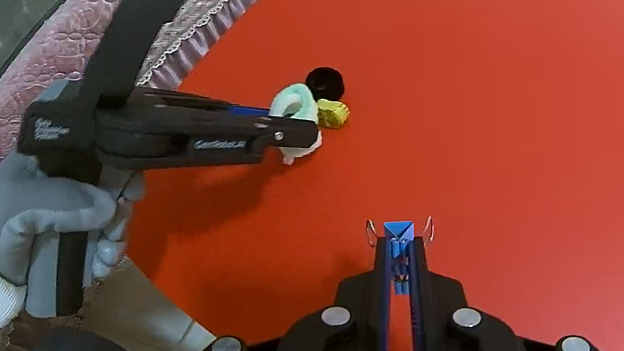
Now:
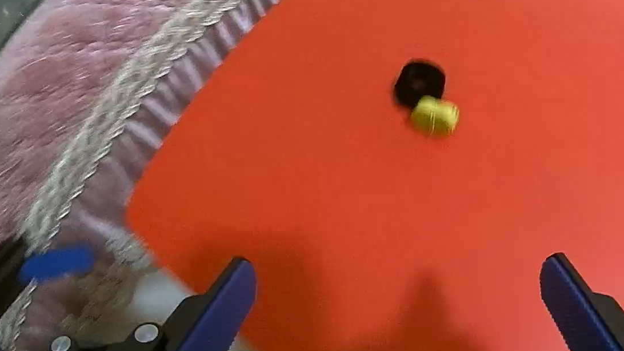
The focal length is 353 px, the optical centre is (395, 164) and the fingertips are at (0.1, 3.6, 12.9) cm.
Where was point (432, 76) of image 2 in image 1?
[331, 81]
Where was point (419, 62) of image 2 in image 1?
[321, 70]
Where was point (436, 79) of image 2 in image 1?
[335, 83]
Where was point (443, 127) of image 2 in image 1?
[330, 124]
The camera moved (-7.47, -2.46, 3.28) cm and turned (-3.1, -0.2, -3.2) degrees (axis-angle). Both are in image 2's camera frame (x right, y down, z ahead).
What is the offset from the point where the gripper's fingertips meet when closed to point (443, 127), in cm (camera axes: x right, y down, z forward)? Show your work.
Match in image 1: (330, 124)
Lens distortion: small
Without the rotation = (330, 124) rotated by (3.1, 0.2, 3.2) degrees = (334, 101)
Parallax in x = 334 - 443 = -109 px
Pixels from centre = 334 - 395 = -61 px
Depth = (focal length × move right - pixels from centre × move ahead) / parallax = (353 × (-7.47) - (-61) × 3.28) / (-109) = (-2636.91 - (-200.08)) / (-109) = -2436.83 / (-109) = 22.4 cm
Right of the camera = (x - centre x) × depth / focal length = (443 - 395) × 22.4 / 353 = 3.0 cm
Down from the camera = (y - centre y) × depth / focal length = (127 - 164) × 22.4 / 353 = -2.3 cm
Offset = (right, down, depth) - fingertips = (3.0, -2.3, 22.4) - (0.1, 3.6, 12.9) = (2.9, -5.9, 9.5) cm
Would the fingertips close on that exact spot? no
